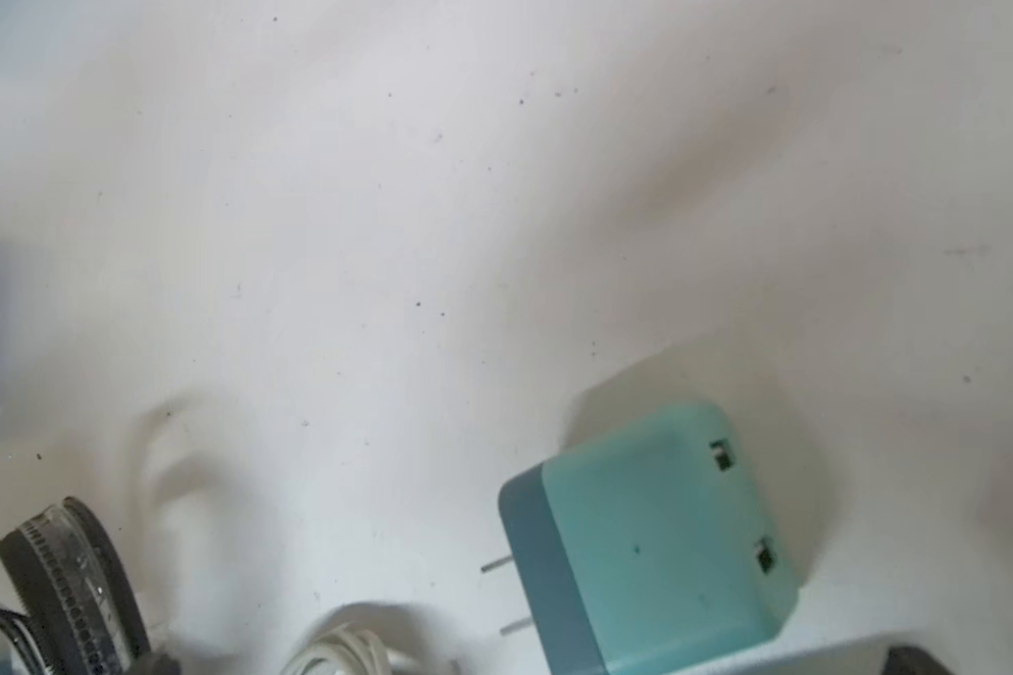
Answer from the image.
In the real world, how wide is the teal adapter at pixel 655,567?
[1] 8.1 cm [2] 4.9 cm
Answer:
2
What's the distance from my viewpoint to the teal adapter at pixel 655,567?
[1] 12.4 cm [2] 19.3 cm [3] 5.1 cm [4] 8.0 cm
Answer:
1
